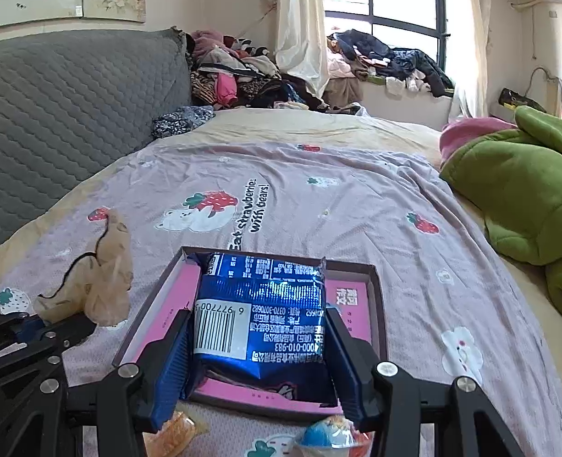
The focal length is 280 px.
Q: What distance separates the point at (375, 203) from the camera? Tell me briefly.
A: The point at (375, 203) appears at a camera distance of 58.4 cm.
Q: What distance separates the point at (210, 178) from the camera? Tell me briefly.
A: The point at (210, 178) appears at a camera distance of 68.2 cm.
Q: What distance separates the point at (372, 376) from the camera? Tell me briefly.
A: The point at (372, 376) appears at a camera distance of 7.3 cm.
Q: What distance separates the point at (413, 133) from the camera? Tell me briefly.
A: The point at (413, 133) appears at a camera distance of 121.0 cm.
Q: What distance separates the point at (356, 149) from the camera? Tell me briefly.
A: The point at (356, 149) appears at a camera distance of 93.7 cm.
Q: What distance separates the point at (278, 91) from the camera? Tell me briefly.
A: The point at (278, 91) appears at a camera distance of 175.8 cm.
